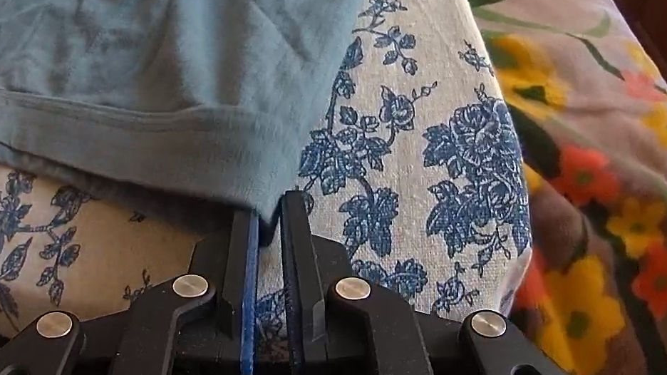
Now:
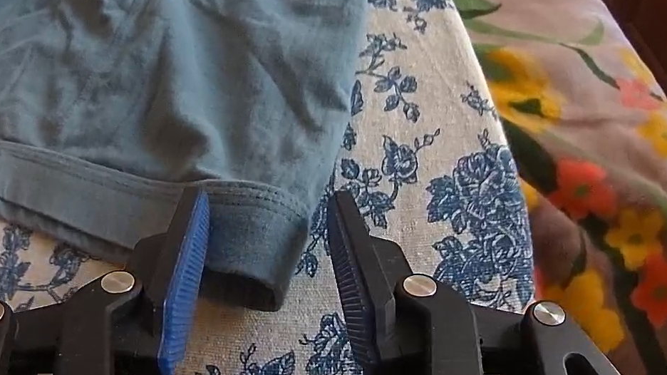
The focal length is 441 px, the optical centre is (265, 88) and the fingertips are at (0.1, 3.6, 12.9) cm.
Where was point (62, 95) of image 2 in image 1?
[71, 50]
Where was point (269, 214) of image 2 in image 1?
[264, 143]
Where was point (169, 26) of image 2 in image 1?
out of view
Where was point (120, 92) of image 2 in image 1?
[127, 46]
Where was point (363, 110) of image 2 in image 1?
[362, 63]
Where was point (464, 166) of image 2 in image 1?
[460, 116]
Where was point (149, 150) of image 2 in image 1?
[149, 90]
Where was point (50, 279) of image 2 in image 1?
[51, 220]
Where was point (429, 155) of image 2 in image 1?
[426, 105]
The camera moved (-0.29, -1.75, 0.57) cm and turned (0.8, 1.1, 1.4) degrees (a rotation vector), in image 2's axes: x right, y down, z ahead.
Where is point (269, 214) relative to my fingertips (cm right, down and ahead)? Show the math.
Match in image 1: (264, 143)
Lens distortion: small
With the camera's turn undone = (264, 143) rotated by (-0.8, -1.1, -1.4) degrees = (257, 149)
Parallax in y = 149 - 214 = -65 px
Pixels from centre = 149 - 88 = 61 px
Depth = (focal length * move down - pixels from centre * move ahead) / parallax = (441 * (-1.75) - 61 * 0.57) / (-65) = (-771.75 - 34.77) / (-65) = -806.52 / (-65) = 12.4 cm
Right of the camera ~ 0.1 cm
Down from the camera ~ 3.7 cm
Offset = (right, down, depth) - fingertips = (0.1, 3.7, 12.4) - (0.1, 3.6, 12.9) = (0.0, 0.1, -0.5) cm
Between the fingers? yes
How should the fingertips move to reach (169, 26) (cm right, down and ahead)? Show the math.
Match in image 1: out of view, so can't triangulate
Depth ~ 22.3 cm
Right of the camera = (x - centre x) * depth / focal length = (169 - 265) * 22.3 / 441 = -4.9 cm
Down from the camera = (y - centre y) * depth / focal length = (26 - 88) * 22.3 / 441 = -3.1 cm
Offset = (right, down, depth) - fingertips = (-4.9, -3.1, 22.3) - (0.1, 3.6, 12.9) = (-5.0, -6.7, 9.4) cm
Between the fingers? no
